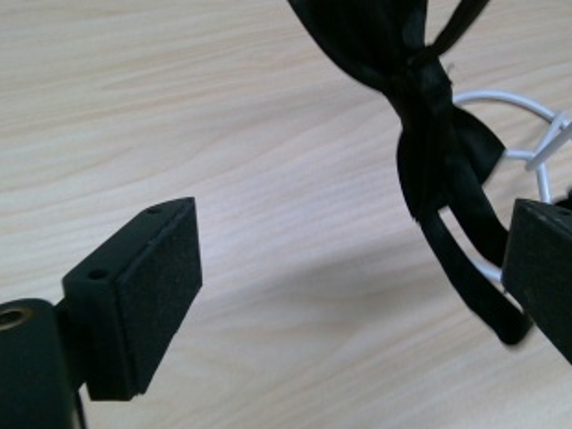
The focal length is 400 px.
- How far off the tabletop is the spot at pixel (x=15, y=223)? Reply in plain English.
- It's 0 mm up.
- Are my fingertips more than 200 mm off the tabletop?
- no
